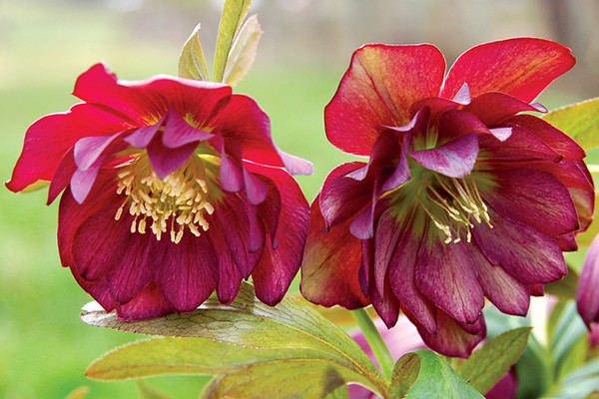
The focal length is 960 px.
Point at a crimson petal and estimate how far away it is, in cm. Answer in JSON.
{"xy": [509, 68], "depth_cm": 23.3}
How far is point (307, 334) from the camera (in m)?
0.25
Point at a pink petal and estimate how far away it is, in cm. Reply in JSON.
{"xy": [284, 237], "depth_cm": 22.9}
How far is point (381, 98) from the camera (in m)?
0.23
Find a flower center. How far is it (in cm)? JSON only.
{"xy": [166, 198], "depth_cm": 24.3}
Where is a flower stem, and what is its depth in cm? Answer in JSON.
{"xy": [374, 341], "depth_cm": 26.3}
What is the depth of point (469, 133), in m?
0.23
